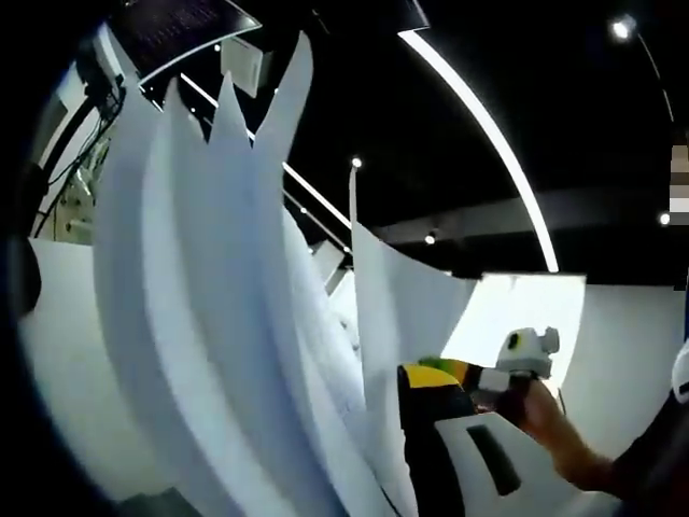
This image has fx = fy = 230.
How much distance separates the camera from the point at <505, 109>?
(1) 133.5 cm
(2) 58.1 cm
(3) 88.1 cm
(1)
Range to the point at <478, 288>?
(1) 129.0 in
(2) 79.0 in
(1)
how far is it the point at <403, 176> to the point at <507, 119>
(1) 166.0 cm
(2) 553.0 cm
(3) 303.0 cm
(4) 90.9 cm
(1)
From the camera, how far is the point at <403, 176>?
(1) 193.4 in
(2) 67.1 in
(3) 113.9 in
(3)
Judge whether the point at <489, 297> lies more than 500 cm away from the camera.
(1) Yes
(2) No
(2)
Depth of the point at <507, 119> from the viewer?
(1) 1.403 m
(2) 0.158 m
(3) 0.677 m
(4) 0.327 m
(1)
